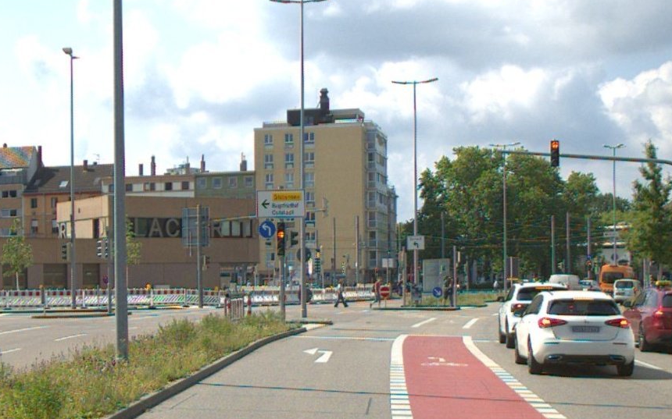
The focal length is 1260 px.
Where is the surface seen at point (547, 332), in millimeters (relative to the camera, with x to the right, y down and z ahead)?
(3677, 2073, 22436)

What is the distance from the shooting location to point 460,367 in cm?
2367

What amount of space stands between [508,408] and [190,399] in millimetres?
4110

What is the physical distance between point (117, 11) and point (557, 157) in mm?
24470

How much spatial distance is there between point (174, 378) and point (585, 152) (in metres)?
26.6

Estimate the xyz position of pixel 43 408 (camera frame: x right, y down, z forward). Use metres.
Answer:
(-2.69, 1.74, 11.34)

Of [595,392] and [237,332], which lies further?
[237,332]

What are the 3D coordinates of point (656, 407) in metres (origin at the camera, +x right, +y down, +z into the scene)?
(4.12, 2.45, 16.62)

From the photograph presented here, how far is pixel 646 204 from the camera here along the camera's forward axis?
50684mm

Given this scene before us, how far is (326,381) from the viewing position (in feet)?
65.1

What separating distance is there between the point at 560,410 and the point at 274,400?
12.1 ft

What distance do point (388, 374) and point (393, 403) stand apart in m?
5.00

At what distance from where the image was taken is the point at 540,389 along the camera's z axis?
1912 cm

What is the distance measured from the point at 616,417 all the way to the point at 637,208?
37.6 m

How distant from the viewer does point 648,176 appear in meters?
50.5

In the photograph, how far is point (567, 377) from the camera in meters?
21.8

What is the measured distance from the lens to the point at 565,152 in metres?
42.2

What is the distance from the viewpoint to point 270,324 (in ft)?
114

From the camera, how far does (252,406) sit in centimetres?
1593
